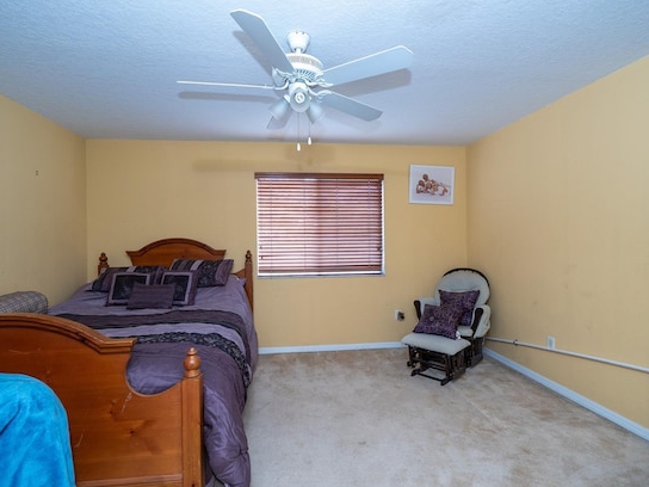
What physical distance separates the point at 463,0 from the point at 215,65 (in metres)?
1.41

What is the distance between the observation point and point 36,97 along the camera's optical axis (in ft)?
8.45

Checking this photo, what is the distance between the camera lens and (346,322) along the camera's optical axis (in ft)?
13.3

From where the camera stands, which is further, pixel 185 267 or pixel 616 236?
pixel 185 267

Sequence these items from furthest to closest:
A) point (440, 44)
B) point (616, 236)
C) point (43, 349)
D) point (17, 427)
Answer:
point (616, 236)
point (440, 44)
point (43, 349)
point (17, 427)

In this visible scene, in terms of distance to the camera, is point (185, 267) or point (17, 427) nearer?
point (17, 427)

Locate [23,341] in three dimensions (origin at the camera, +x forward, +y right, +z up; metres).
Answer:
(1.58, -1.39, -0.45)

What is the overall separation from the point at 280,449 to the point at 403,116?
2771mm

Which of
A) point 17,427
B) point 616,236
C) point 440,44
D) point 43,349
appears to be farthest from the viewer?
point 616,236

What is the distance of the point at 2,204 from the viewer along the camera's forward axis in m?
2.51

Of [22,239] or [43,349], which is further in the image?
[22,239]

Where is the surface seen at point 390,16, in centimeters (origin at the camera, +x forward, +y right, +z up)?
(169, 32, 110)

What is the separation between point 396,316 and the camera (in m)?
4.12

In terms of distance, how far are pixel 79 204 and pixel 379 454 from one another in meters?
3.62

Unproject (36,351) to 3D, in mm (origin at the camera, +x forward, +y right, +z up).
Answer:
(1584, -1328, -497)

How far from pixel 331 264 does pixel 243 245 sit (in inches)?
40.3

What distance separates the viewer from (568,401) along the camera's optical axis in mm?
2729

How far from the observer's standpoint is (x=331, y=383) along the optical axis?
10.2 feet

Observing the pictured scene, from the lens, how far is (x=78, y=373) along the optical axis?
1.58m

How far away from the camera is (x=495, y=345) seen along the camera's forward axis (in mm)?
3745

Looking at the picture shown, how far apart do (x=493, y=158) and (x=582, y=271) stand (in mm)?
1537

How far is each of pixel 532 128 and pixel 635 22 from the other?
53.5 inches

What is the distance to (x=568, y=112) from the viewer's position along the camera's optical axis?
2.74m
